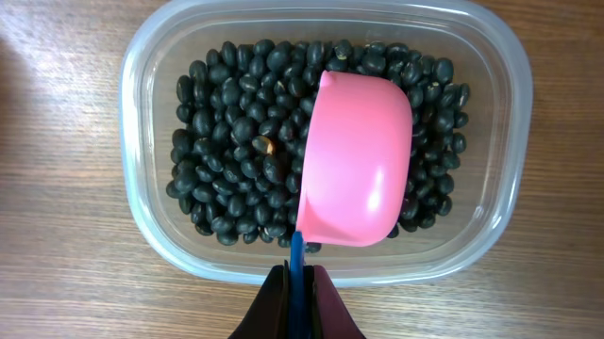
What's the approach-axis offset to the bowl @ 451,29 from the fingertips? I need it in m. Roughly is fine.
about 0.06m
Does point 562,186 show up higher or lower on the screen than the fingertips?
higher
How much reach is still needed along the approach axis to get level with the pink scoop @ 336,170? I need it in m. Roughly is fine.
about 0.03m
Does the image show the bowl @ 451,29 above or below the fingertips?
above
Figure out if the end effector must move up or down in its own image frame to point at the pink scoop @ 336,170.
up
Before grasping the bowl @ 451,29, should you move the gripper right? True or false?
true
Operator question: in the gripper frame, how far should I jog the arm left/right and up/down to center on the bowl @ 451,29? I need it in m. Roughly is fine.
0.06m right, then 0.07m up
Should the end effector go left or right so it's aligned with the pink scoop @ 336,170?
right
